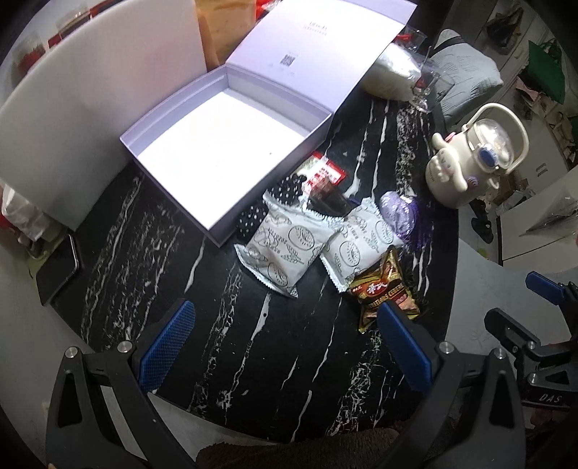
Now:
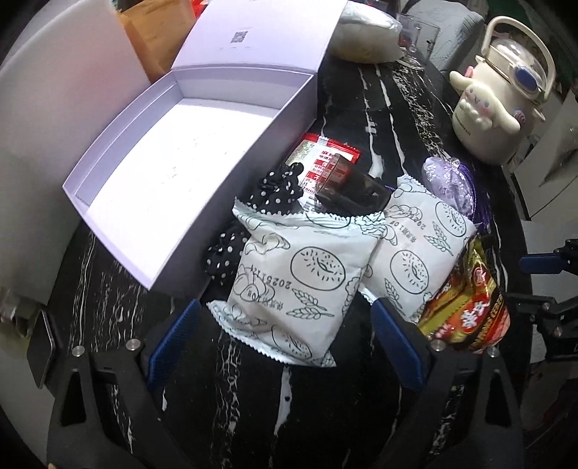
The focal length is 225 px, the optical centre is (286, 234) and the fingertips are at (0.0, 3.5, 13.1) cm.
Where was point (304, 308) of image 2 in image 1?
[290, 255]
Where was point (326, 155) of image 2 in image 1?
[323, 171]
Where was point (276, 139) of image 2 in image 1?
[296, 155]
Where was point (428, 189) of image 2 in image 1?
[379, 211]
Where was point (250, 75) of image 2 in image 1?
[287, 96]
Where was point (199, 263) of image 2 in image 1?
[233, 221]
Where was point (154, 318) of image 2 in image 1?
[187, 252]
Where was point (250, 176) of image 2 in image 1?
[275, 176]
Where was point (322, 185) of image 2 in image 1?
[315, 191]
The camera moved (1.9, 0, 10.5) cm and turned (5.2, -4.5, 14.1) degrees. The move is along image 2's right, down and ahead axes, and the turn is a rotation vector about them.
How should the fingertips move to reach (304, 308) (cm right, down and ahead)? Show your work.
Match in image 1: (290, 255)
Lens distortion: too large to triangulate
Depth by eye ~ 10.1 cm
Right of the camera ~ 0.9 cm
Down from the camera ~ 3.5 cm
Offset = (right, down, depth) - fingertips = (0.9, 3.5, 10.1) - (0.0, 3.5, 13.1) = (0.9, 0.0, -3.0) cm
Between the fingers? maybe
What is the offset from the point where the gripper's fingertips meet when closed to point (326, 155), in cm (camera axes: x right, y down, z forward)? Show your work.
Match in image 1: (323, 171)
Lens distortion: small
With the camera's turn undone = (323, 171) rotated by (-5.2, 4.5, -14.1) degrees = (326, 183)
Disparity in y = 183 - 155 = 28 px
Pixels from centre = 183 - 234 = -51 px
Depth = (focal length * move down - pixels from centre * move ahead) / disparity = (225 * 0 - (-51) * 10.5) / 28 = (0 - (-535.5)) / 28 = 535.5 / 28 = 19.1 cm
Right of the camera ~ 3.6 cm
Down from the camera ~ -7.1 cm
Offset = (right, down, depth) - fingertips = (3.6, -7.1, 19.1) - (0.0, 3.5, 13.1) = (3.6, -10.6, 6.0) cm
Between the fingers? no
